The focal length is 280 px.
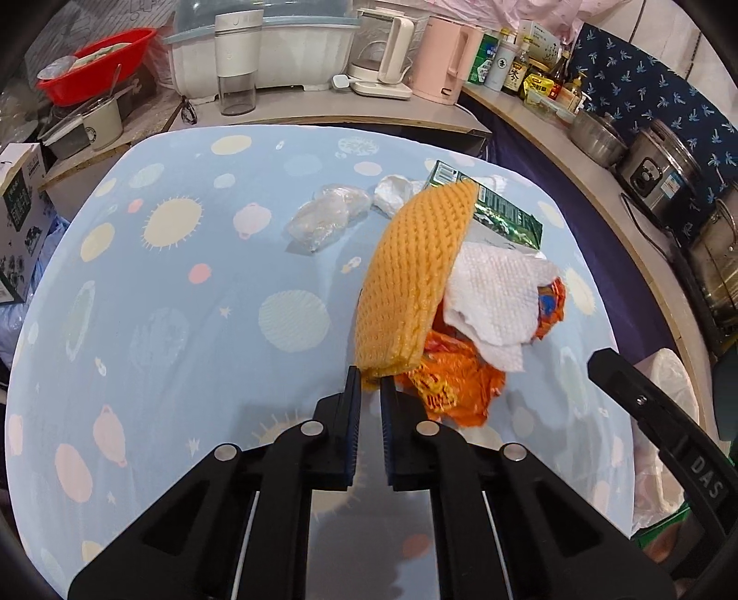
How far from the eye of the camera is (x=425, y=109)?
533mm

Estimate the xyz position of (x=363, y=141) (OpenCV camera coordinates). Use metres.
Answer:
(-0.009, -0.200, 0.319)

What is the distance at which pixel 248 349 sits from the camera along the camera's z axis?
171mm

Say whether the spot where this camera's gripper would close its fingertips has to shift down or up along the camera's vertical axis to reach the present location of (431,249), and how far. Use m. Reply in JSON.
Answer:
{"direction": "up", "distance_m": 0.056}

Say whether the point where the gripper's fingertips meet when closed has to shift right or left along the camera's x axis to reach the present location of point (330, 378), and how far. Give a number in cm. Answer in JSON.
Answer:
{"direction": "left", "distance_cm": 2.4}

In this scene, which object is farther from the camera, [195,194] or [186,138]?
[186,138]

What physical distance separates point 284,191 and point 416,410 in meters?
0.235

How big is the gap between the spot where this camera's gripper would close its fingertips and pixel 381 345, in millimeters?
29

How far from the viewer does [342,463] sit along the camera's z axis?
0.226 feet

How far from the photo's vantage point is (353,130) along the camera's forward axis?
0.332 meters

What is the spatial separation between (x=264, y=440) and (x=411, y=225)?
145 mm

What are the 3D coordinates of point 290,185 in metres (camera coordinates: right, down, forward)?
(-0.078, -0.112, 0.256)

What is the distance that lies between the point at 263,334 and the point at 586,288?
0.359 m

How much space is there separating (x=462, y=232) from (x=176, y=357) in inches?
7.43

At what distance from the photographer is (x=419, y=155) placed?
323mm

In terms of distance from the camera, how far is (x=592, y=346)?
23.7 cm

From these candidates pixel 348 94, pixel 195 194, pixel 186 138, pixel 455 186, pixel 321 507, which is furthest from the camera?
pixel 348 94

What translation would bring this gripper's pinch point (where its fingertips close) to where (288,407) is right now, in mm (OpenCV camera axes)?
(-49, 30, 28)

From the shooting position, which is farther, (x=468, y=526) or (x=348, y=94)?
(x=348, y=94)

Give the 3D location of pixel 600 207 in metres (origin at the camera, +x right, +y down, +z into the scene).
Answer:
(0.424, -0.171, 0.374)

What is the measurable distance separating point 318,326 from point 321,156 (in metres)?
0.206

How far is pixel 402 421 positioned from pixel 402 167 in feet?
0.949

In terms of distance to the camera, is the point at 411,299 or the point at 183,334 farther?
the point at 183,334

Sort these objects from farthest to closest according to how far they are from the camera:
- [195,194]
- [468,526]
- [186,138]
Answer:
1. [186,138]
2. [195,194]
3. [468,526]

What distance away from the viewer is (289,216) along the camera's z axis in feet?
0.771

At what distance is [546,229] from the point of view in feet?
1.026

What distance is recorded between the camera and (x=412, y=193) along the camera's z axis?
0.243m
